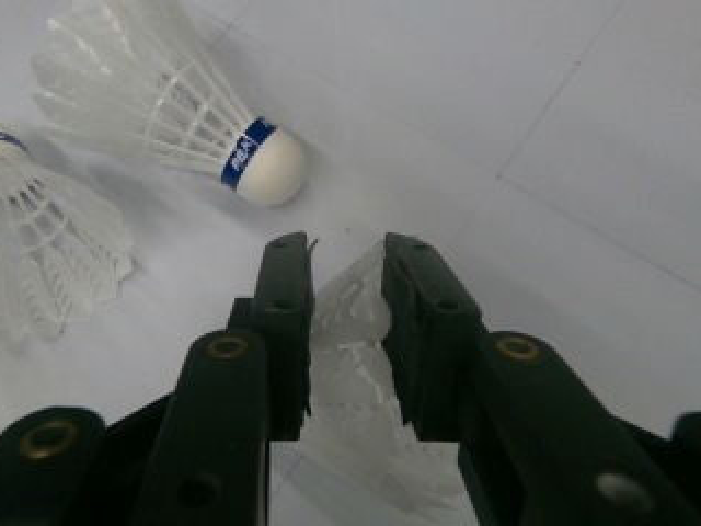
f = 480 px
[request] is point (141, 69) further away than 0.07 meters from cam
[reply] Yes.
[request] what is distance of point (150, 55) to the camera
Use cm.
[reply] 13.0 centimeters.
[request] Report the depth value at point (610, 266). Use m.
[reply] 0.154 meters.
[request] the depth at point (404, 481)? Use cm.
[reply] 12.7 centimeters.
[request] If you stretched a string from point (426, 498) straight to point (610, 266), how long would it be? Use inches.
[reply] 3.5 inches.
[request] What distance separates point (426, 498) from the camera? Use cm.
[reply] 12.5 centimeters.
